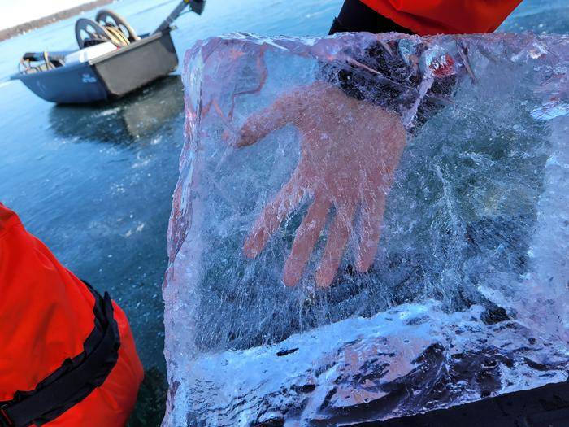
Prompt: Could you tell me how far apart the block of ice at x=352, y=193 and the surface at x=206, y=167 really are? Tell me briefly.
Response: About 13.9 centimeters apart.

Prompt: What's the depth of the block of ice at x=352, y=193 in this frame? Tell me briefly.
Response: About 42.6 centimeters from the camera.

Prompt: The surface at x=267, y=221 is how far from the camera? Tell me briefly.
Response: Roughly 44.1 centimeters.

